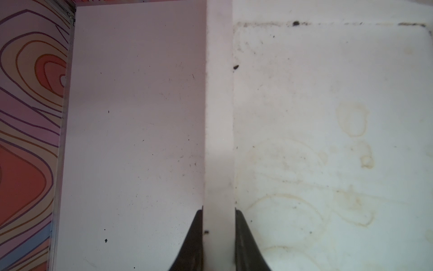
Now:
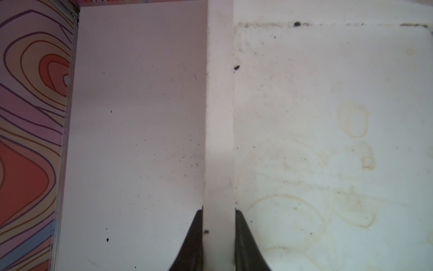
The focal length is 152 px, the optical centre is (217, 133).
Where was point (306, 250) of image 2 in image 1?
[303, 248]
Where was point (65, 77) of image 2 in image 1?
[62, 77]
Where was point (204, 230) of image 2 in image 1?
on the gripper
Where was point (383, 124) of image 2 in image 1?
[379, 122]
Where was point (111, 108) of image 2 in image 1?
[109, 108]
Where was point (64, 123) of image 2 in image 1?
[61, 124]
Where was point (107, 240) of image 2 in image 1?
[106, 240]
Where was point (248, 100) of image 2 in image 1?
[245, 99]
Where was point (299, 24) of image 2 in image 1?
[298, 23]
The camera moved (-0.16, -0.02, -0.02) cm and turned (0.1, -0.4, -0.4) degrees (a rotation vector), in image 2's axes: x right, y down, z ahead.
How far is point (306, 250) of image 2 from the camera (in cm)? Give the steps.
Match in image 1: (303, 248)
Lens distortion: small, but non-square pixels can throw off triangulation
Depth by eye ≈ 11.2 cm
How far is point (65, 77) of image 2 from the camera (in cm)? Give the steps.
Match in image 1: (62, 77)
Lens distortion: small
Without the rotation = (62, 77) rotated by (-0.1, 0.4, 0.4) degrees = (65, 77)
Disparity in x = 65 - 65 = 0 px, too small to triangulate
Depth by eye ≈ 41.6 cm
